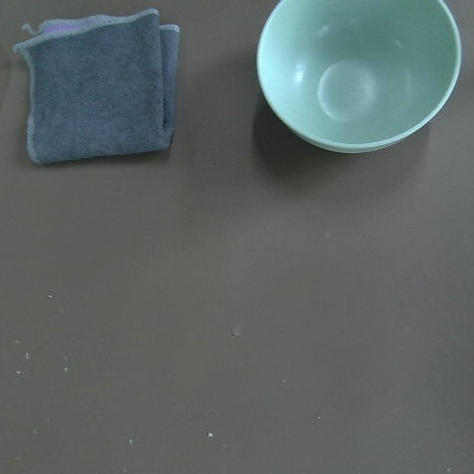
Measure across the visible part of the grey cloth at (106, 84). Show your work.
True span ≈ 13.2 cm
Edges: (30, 93), (175, 77)
Span in the image = √((175 - 30)² + (93 - 77)²) = 146 px
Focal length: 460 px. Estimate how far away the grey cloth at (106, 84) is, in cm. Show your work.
Distance = focal length × true span / span in the image = 460 × 13.2 / 146 = 41.6 cm
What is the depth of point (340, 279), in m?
0.341
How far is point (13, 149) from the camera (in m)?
0.403
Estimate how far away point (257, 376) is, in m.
0.339
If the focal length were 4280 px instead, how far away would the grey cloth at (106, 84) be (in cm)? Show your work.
Distance = focal length × true span / span in the image = 4280 × 13.2 / 146 = 387.0 cm
